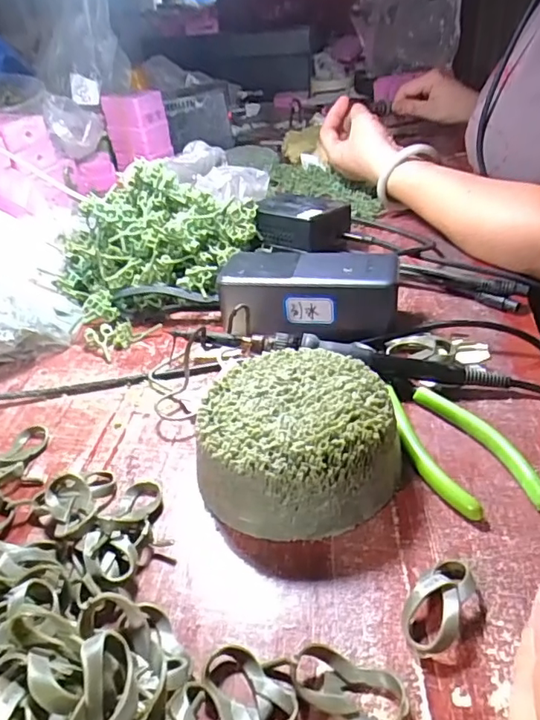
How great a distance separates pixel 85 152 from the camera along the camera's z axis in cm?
72.0

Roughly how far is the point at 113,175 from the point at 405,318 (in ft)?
1.714

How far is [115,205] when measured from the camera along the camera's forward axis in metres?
0.466

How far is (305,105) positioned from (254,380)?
2.662ft

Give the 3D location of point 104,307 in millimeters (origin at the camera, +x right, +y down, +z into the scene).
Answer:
(-130, -41, 434)

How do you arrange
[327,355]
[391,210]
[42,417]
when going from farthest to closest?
[391,210] → [42,417] → [327,355]

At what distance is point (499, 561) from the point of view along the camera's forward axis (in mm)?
249

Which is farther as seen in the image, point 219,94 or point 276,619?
point 219,94

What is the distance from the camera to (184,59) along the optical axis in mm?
1112

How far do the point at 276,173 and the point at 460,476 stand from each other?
52.3 centimetres

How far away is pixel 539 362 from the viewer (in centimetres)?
37.1

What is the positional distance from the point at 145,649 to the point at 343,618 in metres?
0.092

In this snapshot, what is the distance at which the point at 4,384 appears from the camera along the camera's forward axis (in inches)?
15.92

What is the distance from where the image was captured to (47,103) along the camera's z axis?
675mm

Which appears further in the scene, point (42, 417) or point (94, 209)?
point (94, 209)

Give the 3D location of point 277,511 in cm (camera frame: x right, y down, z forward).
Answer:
(0.3, 7.2, 26.0)

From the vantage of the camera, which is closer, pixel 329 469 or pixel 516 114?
pixel 329 469

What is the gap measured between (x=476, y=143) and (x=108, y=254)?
363mm

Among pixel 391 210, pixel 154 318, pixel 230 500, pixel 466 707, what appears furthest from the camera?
pixel 391 210

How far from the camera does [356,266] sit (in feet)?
1.302

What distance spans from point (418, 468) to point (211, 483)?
110mm

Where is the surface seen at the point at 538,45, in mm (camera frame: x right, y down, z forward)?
(228, -267, 468)

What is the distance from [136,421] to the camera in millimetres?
354
